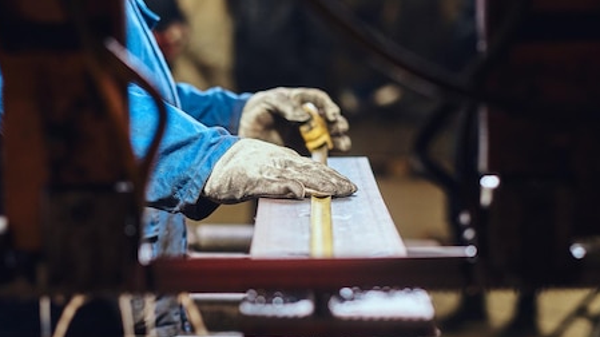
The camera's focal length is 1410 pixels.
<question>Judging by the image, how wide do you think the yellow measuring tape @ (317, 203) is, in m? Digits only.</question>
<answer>0.03</answer>
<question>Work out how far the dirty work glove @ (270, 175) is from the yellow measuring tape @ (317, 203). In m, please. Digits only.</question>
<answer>0.14</answer>
